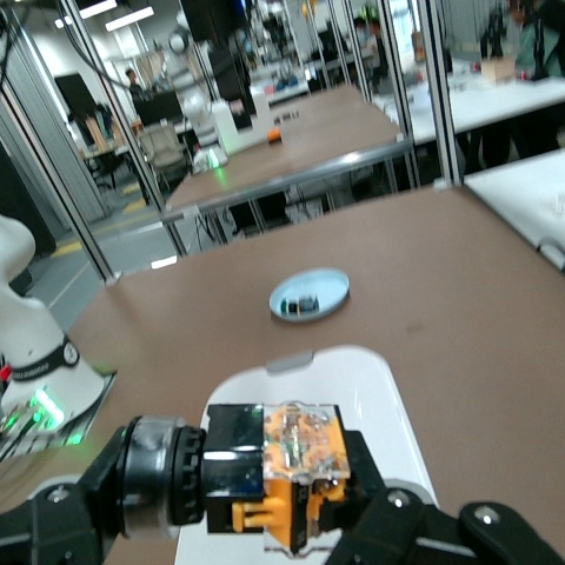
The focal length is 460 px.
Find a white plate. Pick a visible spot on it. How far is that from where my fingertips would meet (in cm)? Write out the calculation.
Where the fingertips would meet: pixel (243, 450), depth ≈ 16.4 cm
White plate: pixel (326, 285), depth ≈ 103.7 cm
Forward = object depth - fingertip depth = 103.7 - 16.4 = 87.3 cm
Right of the fingertips ≈ 13.1 cm
Down from the fingertips ≈ -5.7 cm
Straight-line distance = √(forward² + right² + down²) = √(87.3² + 13.1² + (-5.7)²) = 88.5 cm
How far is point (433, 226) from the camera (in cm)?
115.3
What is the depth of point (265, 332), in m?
0.973
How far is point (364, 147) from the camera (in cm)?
207.7
